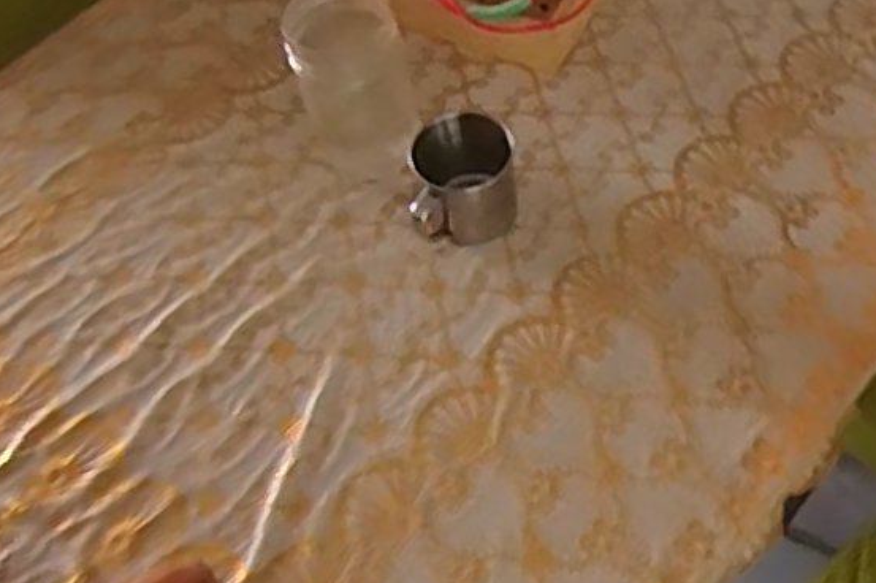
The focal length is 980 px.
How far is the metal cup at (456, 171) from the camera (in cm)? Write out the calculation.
Opposite edges: (463, 111), (463, 246)
Physical size ~ 9.9 cm
Size in the image = 246 - 111 = 135 px
Distance from the camera = focal length * physical size / size in the image = 980 * 9.9 / 135 = 71.9 cm
